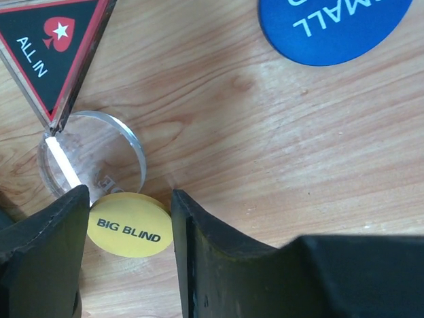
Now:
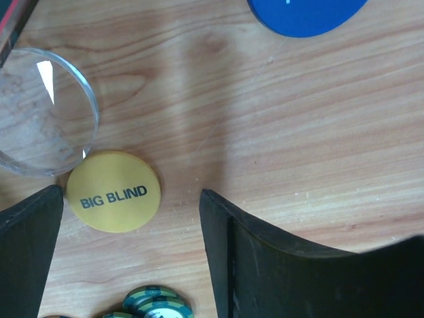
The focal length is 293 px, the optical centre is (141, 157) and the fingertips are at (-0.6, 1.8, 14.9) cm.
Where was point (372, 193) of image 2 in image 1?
out of view
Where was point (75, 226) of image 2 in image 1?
[137, 261]
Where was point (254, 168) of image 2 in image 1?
[309, 199]
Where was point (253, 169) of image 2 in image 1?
[308, 201]
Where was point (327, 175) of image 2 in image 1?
[404, 204]
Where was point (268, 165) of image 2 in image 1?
[324, 195]
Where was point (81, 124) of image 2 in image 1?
[131, 169]
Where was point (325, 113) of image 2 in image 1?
[383, 135]
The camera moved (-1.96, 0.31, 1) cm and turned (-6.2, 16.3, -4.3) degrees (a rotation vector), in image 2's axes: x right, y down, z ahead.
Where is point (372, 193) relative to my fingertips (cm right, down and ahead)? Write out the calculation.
Match in image 1: out of view, so can't triangulate
Estimated depth ≈ 14.9 cm
Right of the camera ≈ 11.9 cm
Down from the camera ≈ 1.9 cm
Offset = (right, down, depth) − fingertips = (11.9, 1.9, 14.9) − (-0.6, 1.8, 14.9) = (12.5, 0.1, 0.0) cm
Would closing now pinch that exact spot? no
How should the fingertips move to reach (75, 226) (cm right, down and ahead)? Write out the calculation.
Match in image 1: (137, 261)
Lens distortion: small
Corrected for the turn = (137, 261) rotated by (6.2, -16.3, 4.3) degrees = (46, 227)
Shift in x = 46 − 75 = -29 px
Pixels from centre = 46 − 141 = -95 px
Depth = (focal length × move right − pixels from centre × move ahead) / shift = (293 × (-1.96) − (-95) × 1) / (-29) = (-574.28 − (-95)) / (-29) = -479.28 / (-29) = 16.5 cm
Right of the camera = (x − centre x) × depth / focal length = (75 − 141) × 16.5 / 293 = -3.7 cm
Down from the camera = (y − centre y) × depth / focal length = (226 − 157) × 16.5 / 293 = 3.9 cm
Offset = (right, down, depth) − fingertips = (-3.7, 3.9, 16.5) − (-0.6, 1.8, 14.9) = (-3.1, 2.1, 1.6) cm
Would closing now pinch that exact spot? no
